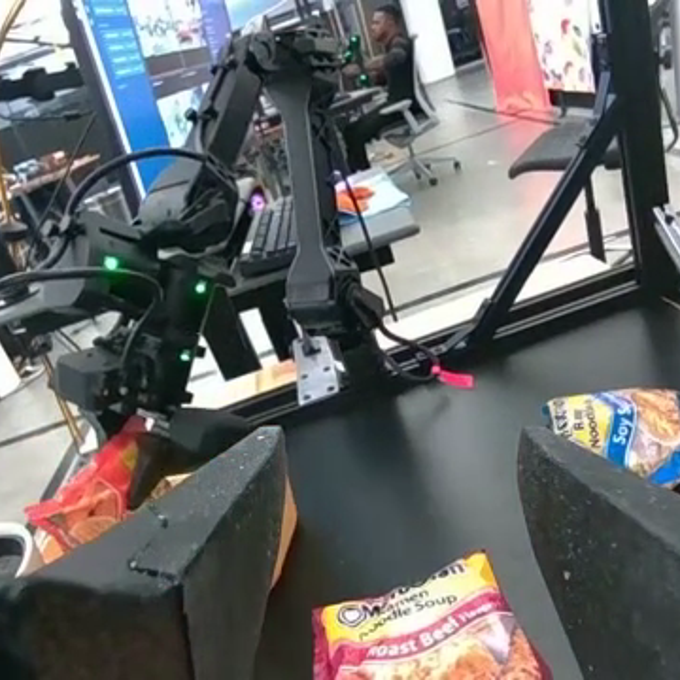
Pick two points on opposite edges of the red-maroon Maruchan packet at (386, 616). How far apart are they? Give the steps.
Actual span ≈ 13.2 cm
Opposite edges: (314, 616), (512, 616)
Span in the image = 512 - 314 = 198 px
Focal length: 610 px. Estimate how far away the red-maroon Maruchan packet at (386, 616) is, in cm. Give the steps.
Distance = focal length × actual span / span in the image = 610 × 13.2 / 198 = 40.7 cm
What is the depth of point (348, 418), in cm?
68.7
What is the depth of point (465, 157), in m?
4.91
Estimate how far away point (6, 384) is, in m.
3.66
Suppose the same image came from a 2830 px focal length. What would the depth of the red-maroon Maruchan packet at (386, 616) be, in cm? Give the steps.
Distance = focal length × actual span / span in the image = 2830 × 13.2 / 198 = 188.7 cm
